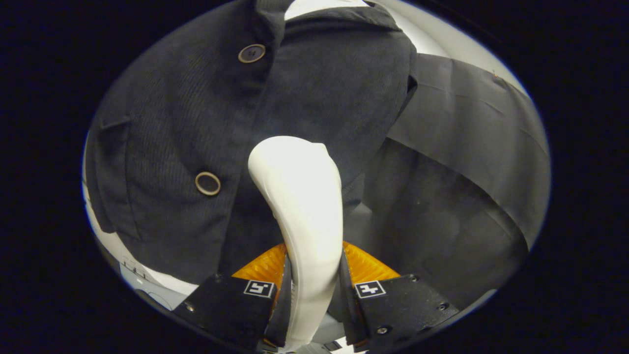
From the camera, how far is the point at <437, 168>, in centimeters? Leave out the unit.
44.0
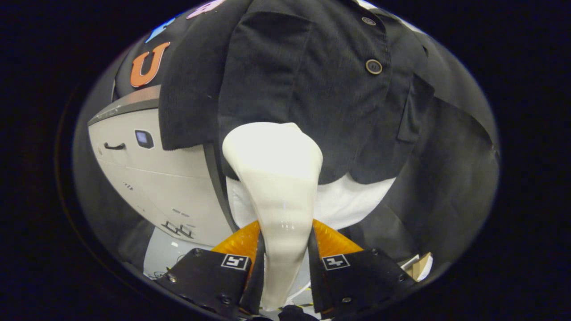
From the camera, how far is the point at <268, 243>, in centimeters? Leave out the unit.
9.3
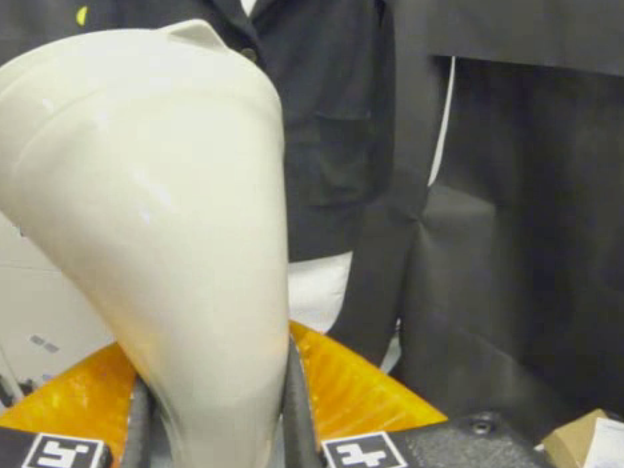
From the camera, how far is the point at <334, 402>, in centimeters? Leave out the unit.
11.0
